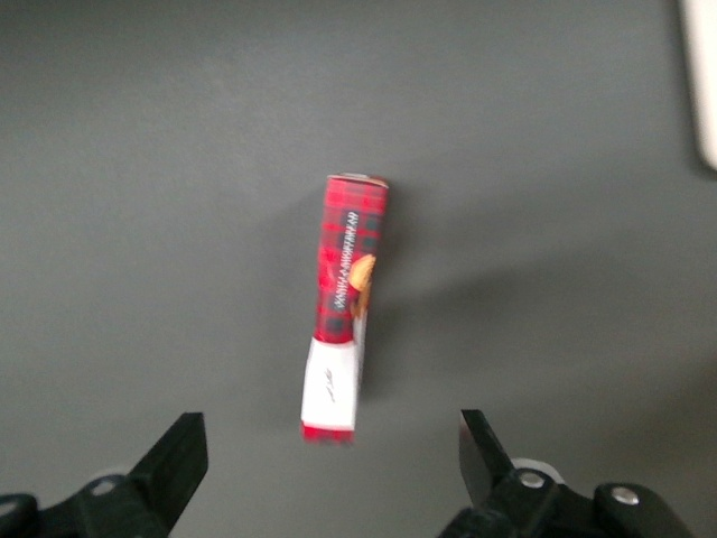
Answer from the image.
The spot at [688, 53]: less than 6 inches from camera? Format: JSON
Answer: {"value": false}
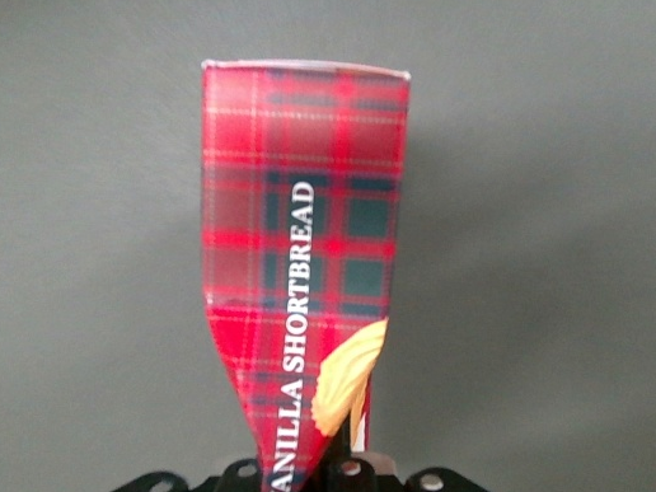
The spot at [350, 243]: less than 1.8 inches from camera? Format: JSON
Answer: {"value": false}
